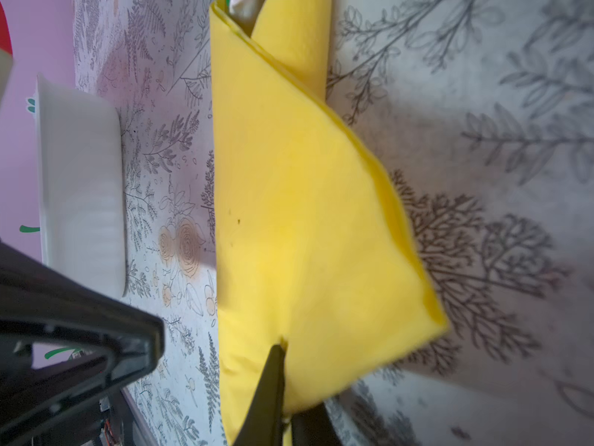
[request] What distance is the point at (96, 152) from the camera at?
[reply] 0.246 meters.
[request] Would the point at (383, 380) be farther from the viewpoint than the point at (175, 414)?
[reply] No.
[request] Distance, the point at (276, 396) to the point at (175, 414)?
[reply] 0.189 meters.
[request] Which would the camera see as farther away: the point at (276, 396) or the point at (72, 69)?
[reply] The point at (72, 69).
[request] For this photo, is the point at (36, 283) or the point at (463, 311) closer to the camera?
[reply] The point at (463, 311).
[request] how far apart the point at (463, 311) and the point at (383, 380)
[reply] 0.033 meters.
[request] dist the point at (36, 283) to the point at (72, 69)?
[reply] 0.699 meters.
